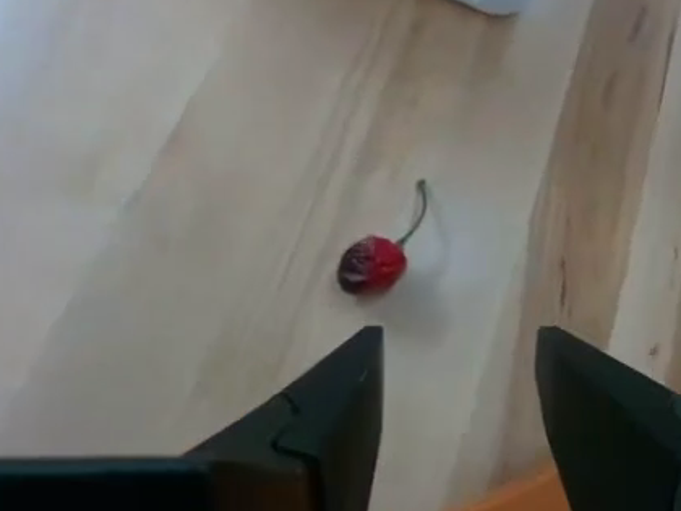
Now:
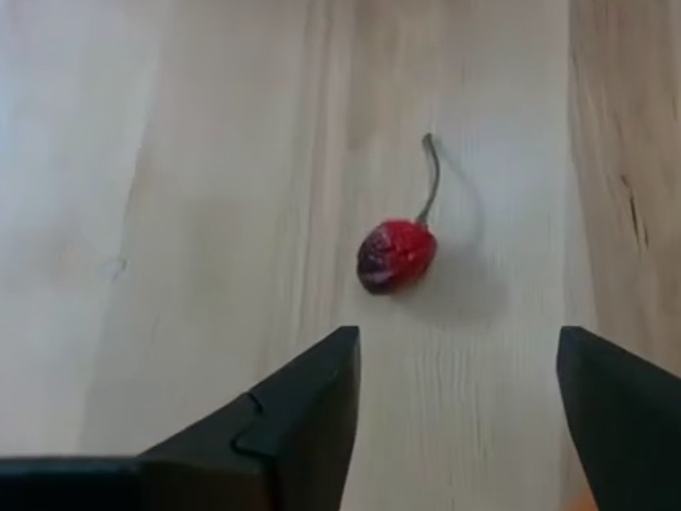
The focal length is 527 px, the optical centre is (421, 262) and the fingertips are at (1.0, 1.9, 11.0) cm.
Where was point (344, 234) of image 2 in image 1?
[332, 238]
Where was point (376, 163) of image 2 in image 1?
[374, 190]
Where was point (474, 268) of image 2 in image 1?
[430, 295]
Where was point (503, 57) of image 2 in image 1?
[497, 142]
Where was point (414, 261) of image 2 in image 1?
[386, 274]
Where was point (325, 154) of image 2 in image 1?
[335, 169]
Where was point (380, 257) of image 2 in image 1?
[361, 262]
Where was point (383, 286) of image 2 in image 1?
[356, 286]
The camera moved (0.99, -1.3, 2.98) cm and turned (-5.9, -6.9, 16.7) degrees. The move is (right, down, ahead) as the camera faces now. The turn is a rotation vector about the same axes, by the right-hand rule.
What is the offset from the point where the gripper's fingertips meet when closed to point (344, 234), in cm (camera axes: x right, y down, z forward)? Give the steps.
Same point in image 1: (332, 238)
Lens distortion: small
Corrected for the turn = (332, 238) rotated by (5.9, 6.9, -16.7) degrees = (384, 202)
Shift in x = 384 − 344 = 40 px
Pixels from centre = 384 − 421 = -37 px
Depth = (focal length × move right − pixels from centre × move ahead) / shift = (527 × 0.99 − (-37) × 2.98) / 40 = (521.73 − (-110.26)) / 40 = 631.99 / 40 = 15.8 cm
Right of the camera = (x − centre x) × depth / focal length = (344 − 421) × 15.8 / 527 = -2.3 cm
Down from the camera = (y − centre y) × depth / focal length = (234 − 262) × 15.8 / 527 = -0.8 cm
Offset = (right, down, depth) − fingertips = (-2.3, -0.8, 15.8) − (1.0, 1.9, 11.0) = (-3.3, -2.7, 4.8) cm
Would closing now pinch that exact spot? no
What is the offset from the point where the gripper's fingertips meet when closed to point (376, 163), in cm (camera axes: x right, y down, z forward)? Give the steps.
Same point in image 1: (374, 190)
Lens distortion: small
Corrected for the turn = (374, 190) rotated by (5.9, 6.9, -16.7) degrees = (410, 143)
Shift in x = 410 − 376 = 34 px
Pixels from centre = 410 − 421 = -11 px
Depth = (focal length × move right − pixels from centre × move ahead) / shift = (527 × 0.99 − (-11) × 2.98) / 34 = (521.73 − (-32.78)) / 34 = 554.51 / 34 = 16.3 cm
Right of the camera = (x − centre x) × depth / focal length = (376 − 421) × 16.3 / 527 = -1.4 cm
Down from the camera = (y − centre y) × depth / focal length = (163 − 262) × 16.3 / 527 = -3.1 cm
Offset = (right, down, depth) − fingertips = (-1.4, -3.1, 16.3) − (1.0, 1.9, 11.0) = (-2.4, -5.0, 5.3) cm
Would closing now pinch that exact spot? no
